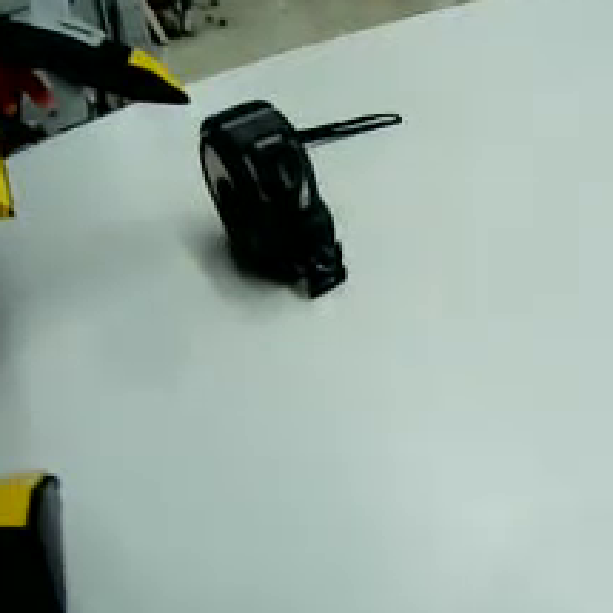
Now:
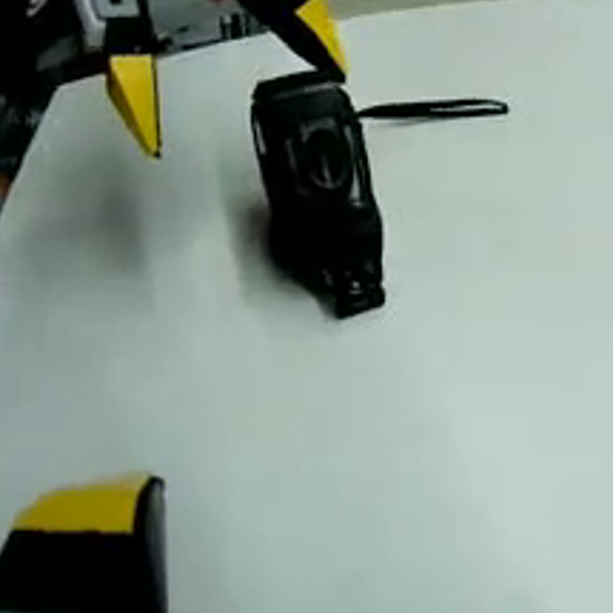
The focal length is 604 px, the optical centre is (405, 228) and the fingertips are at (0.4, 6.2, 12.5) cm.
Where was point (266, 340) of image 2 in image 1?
[249, 330]
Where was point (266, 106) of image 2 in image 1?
[217, 136]
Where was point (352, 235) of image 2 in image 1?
[307, 227]
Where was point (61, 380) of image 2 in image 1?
[79, 396]
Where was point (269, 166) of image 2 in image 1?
[224, 187]
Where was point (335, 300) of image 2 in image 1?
[306, 282]
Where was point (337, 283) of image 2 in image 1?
[306, 268]
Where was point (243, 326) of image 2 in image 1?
[230, 320]
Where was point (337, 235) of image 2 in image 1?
[295, 230]
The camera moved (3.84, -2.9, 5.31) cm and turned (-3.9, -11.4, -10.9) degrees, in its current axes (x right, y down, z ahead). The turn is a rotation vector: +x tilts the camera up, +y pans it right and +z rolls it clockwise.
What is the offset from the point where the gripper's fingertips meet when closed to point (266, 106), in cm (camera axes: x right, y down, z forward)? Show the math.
Match in image 1: (217, 136)
Lens distortion: small
With the camera's turn undone = (217, 136) rotated by (3.9, 11.4, 10.9) degrees = (364, 76)
Parallax in x = 364 - 266 = 98 px
Pixels from centre = 364 - 405 = -41 px
Depth = (focal length * move right - pixels from centre * move ahead) / parallax = (604 * 3.84 - (-41) * 5.31) / 98 = (2319.36 - (-217.71)) / 98 = 2537.07 / 98 = 25.9 cm
Right of the camera ~ -6.2 cm
Down from the camera ~ -5.4 cm
Offset = (right, down, depth) - fingertips = (-6.2, -5.4, 25.9) - (0.4, 6.2, 12.5) = (-6.6, -11.6, 13.4) cm
Between the fingers? no
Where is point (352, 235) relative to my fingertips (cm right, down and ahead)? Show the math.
Match in image 1: (307, 227)
Lens distortion: small
With the camera's turn undone = (307, 227) rotated by (3.9, 11.4, 10.9) degrees = (433, 179)
Parallax in x = 433 - 352 = 81 px
Pixels from centre = 433 - 405 = 28 px
Depth = (focal length * move right - pixels from centre * move ahead) / parallax = (604 * 3.84 - 28 * 5.31) / 81 = (2319.36 - 148.68) / 81 = 2170.68 / 81 = 26.8 cm
Right of the camera = (x - centre x) * depth / focal length = (352 - 405) * 26.8 / 604 = -2.4 cm
Down from the camera = (y - centre y) * depth / focal length = (235 - 228) * 26.8 / 604 = 0.3 cm
Offset = (right, down, depth) - fingertips = (-2.4, 0.3, 26.8) - (0.4, 6.2, 12.5) = (-2.8, -5.9, 14.3) cm
Between the fingers? no
